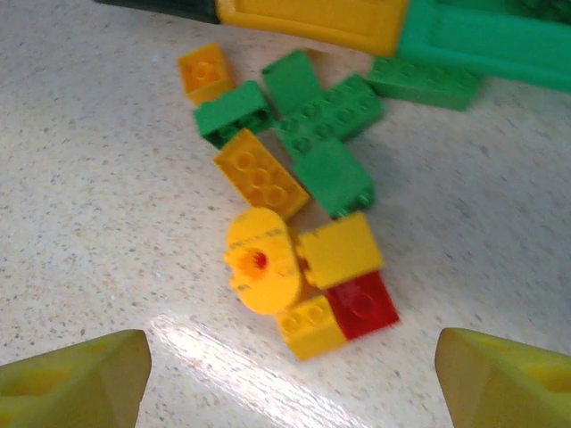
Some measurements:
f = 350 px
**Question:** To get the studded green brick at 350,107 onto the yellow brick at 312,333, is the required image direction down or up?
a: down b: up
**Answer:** a: down

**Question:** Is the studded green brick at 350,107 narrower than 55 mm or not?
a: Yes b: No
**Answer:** a: Yes

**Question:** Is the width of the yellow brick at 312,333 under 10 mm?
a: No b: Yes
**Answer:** a: No

